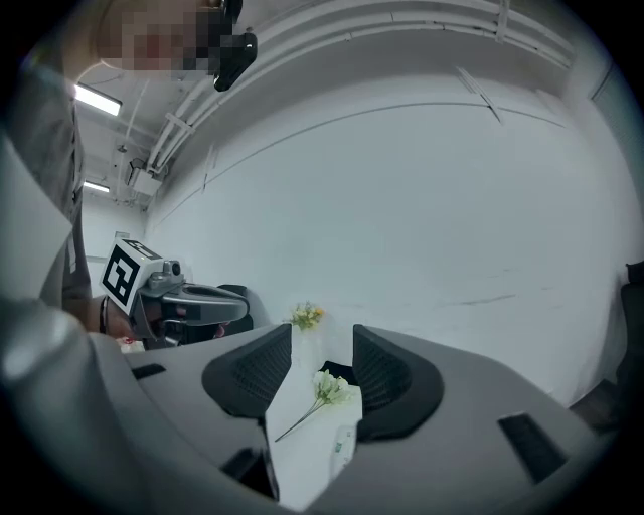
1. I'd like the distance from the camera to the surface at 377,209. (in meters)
Somewhere near 0.626 m.
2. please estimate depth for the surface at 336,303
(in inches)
The surface at 336,303 sits about 25.9 in away.
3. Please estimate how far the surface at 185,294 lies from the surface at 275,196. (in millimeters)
Roughly 814 mm in a straight line.
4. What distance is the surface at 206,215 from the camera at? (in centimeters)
Maybe 116.9 cm.
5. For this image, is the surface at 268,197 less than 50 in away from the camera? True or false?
True
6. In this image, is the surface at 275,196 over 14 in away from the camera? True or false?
True
